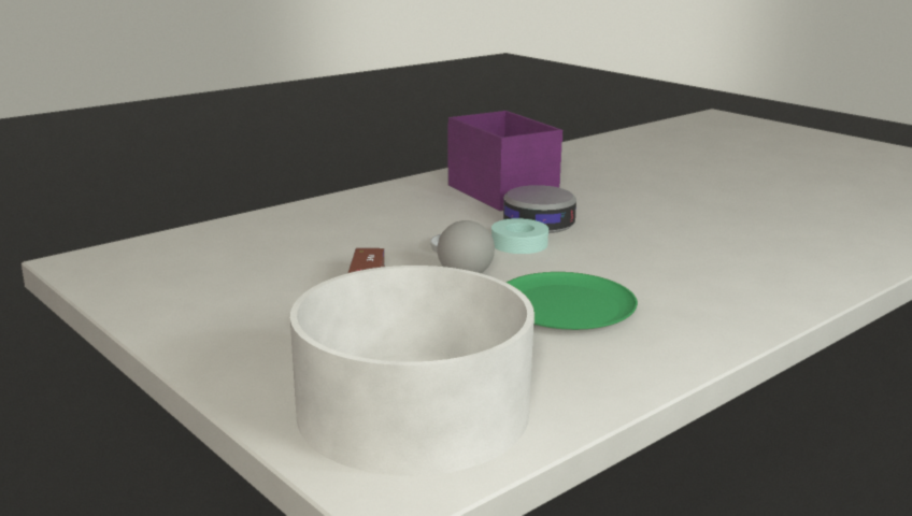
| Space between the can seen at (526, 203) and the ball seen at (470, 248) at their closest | 12cm |
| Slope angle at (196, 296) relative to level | 0° |
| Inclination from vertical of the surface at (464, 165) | 0° |
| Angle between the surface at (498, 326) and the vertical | 0° |
